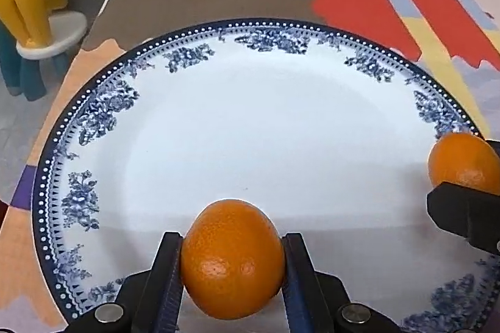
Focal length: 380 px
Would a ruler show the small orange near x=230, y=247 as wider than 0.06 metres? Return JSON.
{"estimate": false}

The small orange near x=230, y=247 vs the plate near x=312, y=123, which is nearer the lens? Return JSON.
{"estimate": "small orange"}

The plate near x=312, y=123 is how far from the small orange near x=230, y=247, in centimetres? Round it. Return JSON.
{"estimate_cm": 10}

